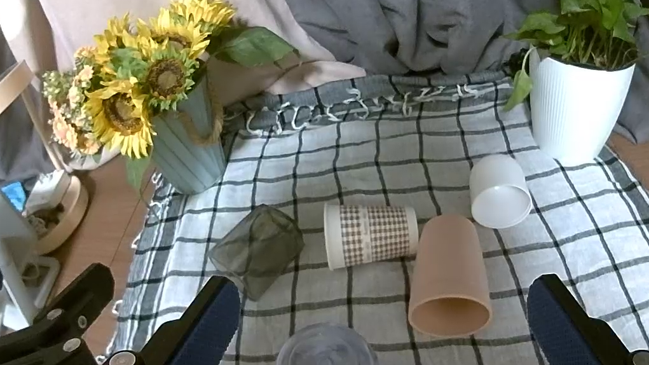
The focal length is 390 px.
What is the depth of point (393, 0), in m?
0.503
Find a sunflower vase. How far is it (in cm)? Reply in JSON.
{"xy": [187, 142], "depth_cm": 45.9}
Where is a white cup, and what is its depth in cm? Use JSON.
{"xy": [499, 191], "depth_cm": 38.9}
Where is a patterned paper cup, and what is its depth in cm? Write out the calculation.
Position in the image: (371, 236)
Edges: (324, 237), (418, 237)
Size in pixels = 418 - 324 = 94 px
Real size ~ 9.1 cm
Depth = focal length * real size / size in pixels = 390 * 9.1 / 94 = 37.8 cm
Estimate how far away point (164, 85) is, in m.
0.361
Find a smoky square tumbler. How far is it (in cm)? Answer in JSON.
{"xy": [258, 250], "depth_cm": 40.8}
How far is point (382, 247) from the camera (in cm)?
37.5
